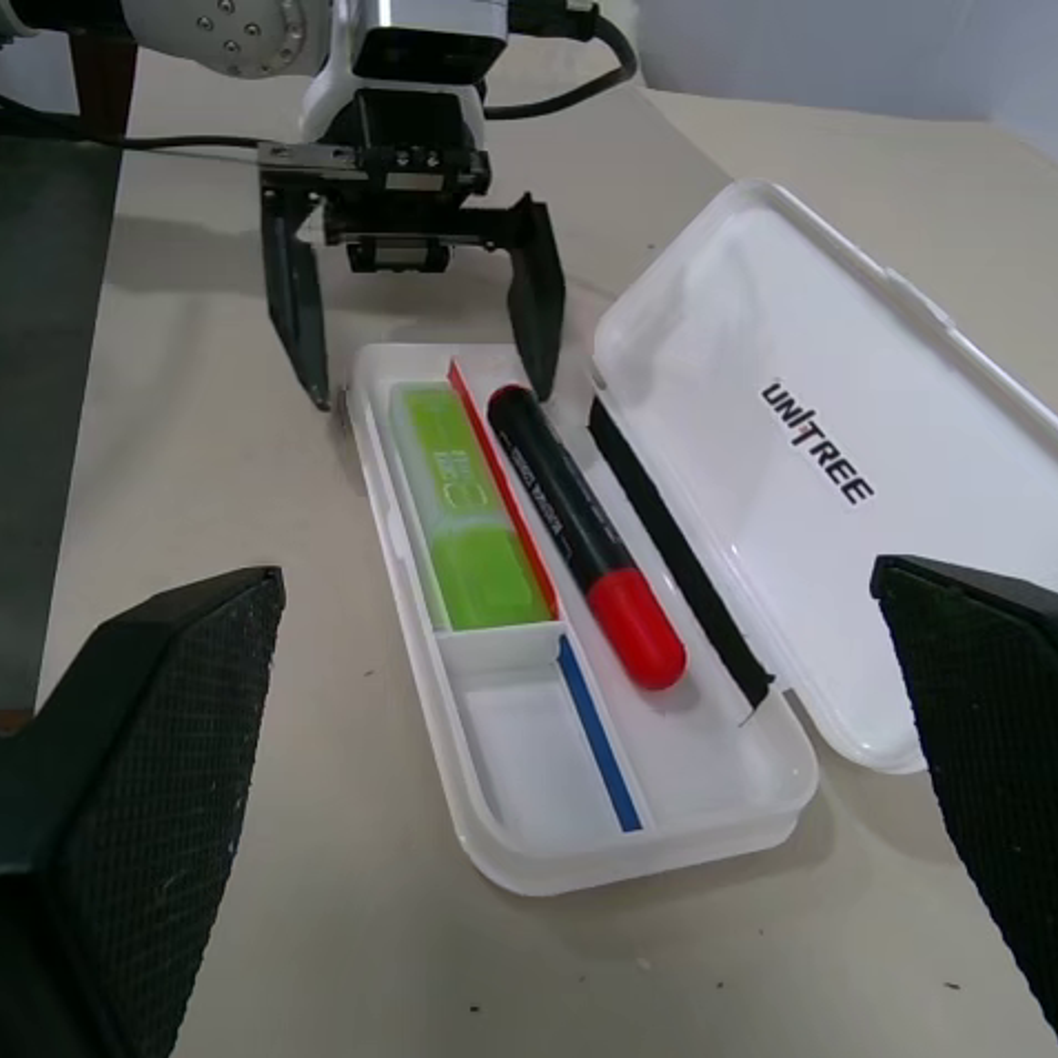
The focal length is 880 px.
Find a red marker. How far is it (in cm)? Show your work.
Position in the image: (619, 597)
Opposite edges: (560, 552), (610, 523)
Apparent size = sqrt((610 - 560)^2 + (552 - 523)^2) = 58 px
Real size ≈ 1.7 cm
Depth = focal length * real size / apparent size = 880 * 1.7 / 58 = 25.8 cm
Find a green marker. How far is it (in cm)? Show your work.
Position in the image: (475, 553)
Opposite edges: (420, 519), (497, 495)
Apparent size = sqrt((497 - 420)^2 + (519 - 495)^2) = 81 px
Real size ≈ 2.4 cm
Depth = focal length * real size / apparent size = 880 * 2.4 / 81 = 26.1 cm
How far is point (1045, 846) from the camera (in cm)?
7.1
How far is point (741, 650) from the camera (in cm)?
23.5
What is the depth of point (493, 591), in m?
0.230
